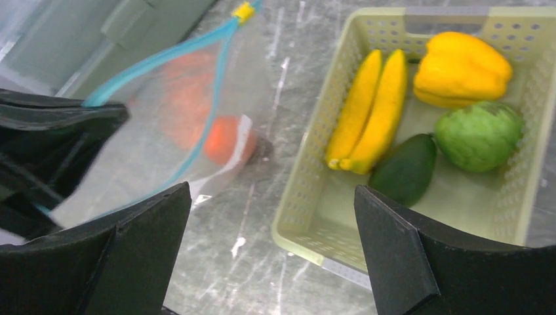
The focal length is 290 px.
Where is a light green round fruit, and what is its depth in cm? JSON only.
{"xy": [480, 134], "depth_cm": 26.2}
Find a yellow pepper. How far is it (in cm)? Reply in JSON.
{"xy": [461, 69], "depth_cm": 29.1}
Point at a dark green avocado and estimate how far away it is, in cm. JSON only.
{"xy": [402, 170], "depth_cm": 29.5}
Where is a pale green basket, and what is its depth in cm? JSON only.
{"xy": [308, 230], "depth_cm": 37.3}
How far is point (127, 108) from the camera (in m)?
0.218
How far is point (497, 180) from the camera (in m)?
0.305
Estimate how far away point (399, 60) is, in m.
0.335
